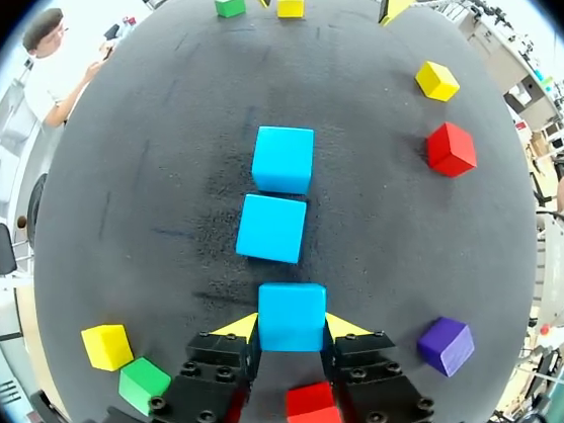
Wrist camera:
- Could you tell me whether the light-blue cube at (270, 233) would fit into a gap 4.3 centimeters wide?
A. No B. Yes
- B
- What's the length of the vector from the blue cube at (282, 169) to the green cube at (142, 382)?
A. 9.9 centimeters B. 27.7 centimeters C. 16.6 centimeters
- C
